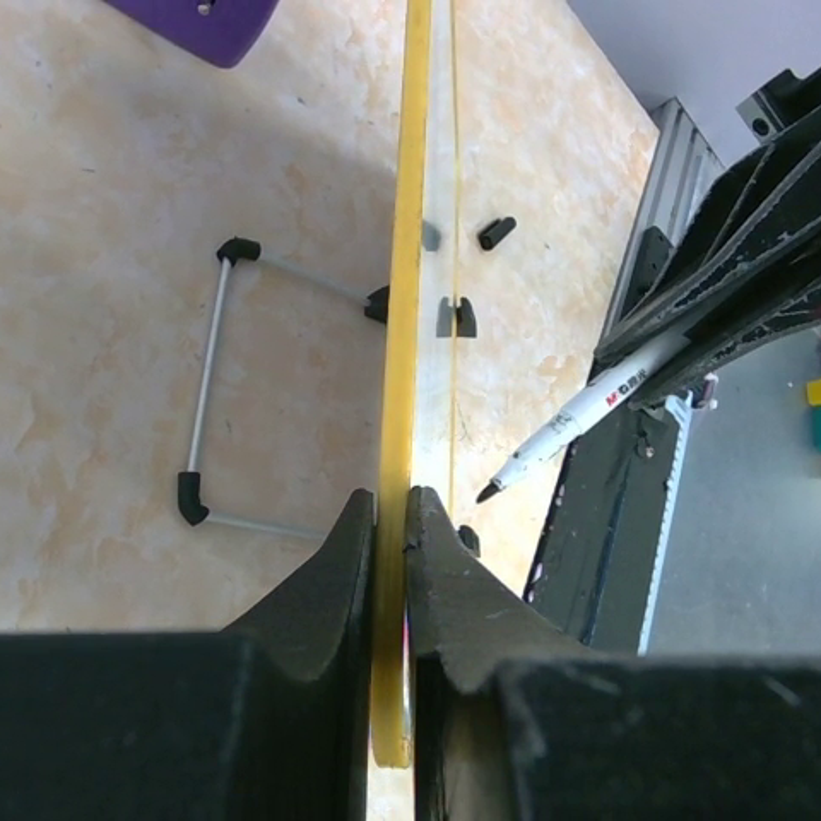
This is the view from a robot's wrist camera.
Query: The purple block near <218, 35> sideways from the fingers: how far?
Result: left: 98 mm
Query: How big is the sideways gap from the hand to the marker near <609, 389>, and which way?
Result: right: 61 mm
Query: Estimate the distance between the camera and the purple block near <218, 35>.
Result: about 407 mm
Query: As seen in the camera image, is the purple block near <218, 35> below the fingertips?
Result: no
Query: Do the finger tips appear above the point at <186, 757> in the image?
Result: yes
